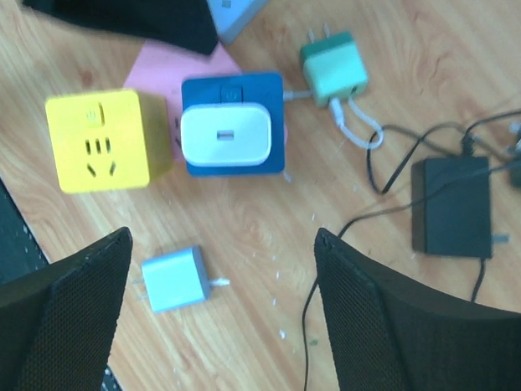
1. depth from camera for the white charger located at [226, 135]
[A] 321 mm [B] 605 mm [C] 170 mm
C
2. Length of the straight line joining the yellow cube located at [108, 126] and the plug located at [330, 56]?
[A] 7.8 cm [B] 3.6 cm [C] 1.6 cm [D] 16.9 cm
D
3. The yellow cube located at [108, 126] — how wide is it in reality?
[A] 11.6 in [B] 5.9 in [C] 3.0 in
C
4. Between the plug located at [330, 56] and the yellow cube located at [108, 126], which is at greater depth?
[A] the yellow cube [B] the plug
B
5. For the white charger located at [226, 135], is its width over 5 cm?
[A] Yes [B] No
B
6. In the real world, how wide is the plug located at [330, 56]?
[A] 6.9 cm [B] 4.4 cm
B
